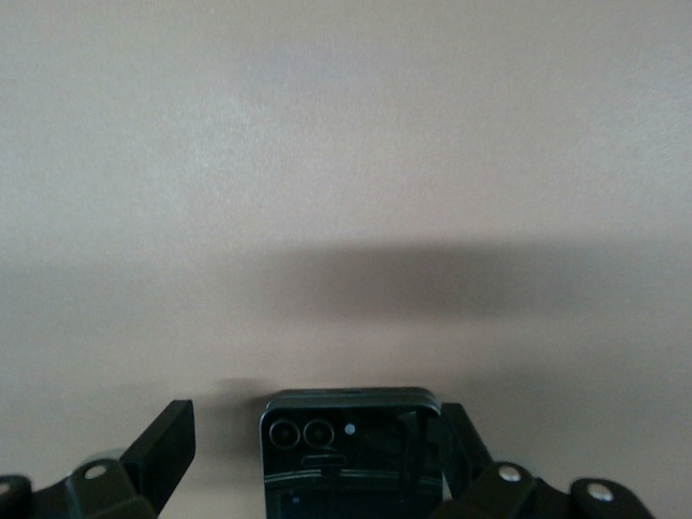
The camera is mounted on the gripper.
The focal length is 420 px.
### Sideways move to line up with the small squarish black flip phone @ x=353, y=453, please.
right by 0.5 inches

